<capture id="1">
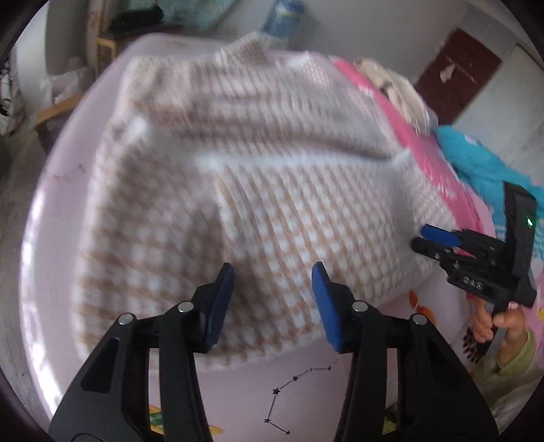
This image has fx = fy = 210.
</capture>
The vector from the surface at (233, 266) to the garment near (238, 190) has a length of 5.2 cm.
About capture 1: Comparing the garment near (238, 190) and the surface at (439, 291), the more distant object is the surface at (439, 291).
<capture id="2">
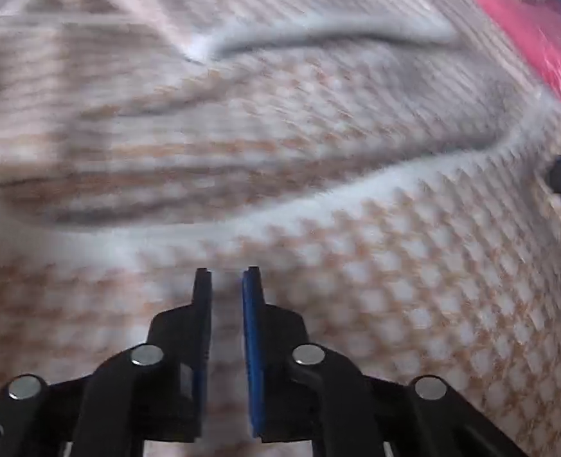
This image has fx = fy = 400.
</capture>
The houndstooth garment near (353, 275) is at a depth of 14.8 cm.
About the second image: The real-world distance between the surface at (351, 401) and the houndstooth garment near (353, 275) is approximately 8.1 cm.
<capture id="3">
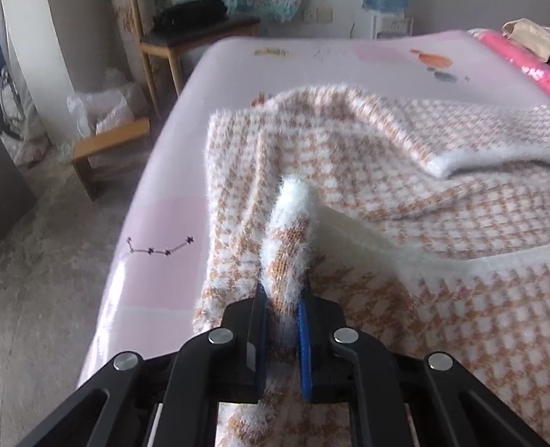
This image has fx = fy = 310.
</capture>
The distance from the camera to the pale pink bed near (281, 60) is 44.3 cm.
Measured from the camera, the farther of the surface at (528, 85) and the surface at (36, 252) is the surface at (36, 252).
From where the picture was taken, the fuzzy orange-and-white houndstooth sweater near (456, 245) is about 15.3 cm away.
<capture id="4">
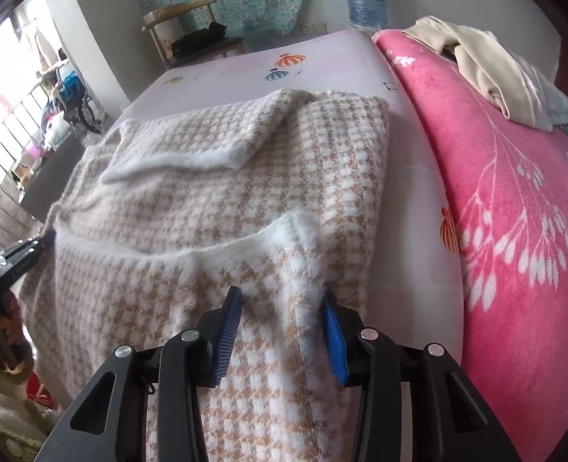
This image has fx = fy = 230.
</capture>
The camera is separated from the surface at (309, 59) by 34.9 cm.
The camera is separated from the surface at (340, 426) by 8.6 cm.
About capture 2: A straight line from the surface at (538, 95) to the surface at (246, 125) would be 24.5 cm long.
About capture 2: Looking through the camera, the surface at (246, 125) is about 16.6 cm away.
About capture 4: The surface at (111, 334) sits 11.5 cm from the camera.
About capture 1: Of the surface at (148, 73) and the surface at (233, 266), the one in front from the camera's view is the surface at (233, 266).
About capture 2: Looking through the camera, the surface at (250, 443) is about 11.3 cm away.
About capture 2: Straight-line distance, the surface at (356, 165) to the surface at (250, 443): 11.9 cm.
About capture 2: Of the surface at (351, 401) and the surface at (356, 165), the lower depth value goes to the surface at (351, 401).
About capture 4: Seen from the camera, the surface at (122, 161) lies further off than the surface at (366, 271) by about 8.0 cm.
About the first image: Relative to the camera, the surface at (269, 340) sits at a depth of 11.2 cm.
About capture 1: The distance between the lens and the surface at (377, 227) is 17.4 cm.
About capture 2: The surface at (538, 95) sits 25.2 cm from the camera.
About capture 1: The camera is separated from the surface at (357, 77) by 51.3 cm.
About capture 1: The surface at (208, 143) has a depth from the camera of 16.1 cm.
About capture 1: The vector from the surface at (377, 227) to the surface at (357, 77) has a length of 58.9 cm.
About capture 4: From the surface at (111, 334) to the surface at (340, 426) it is 15.5 cm.
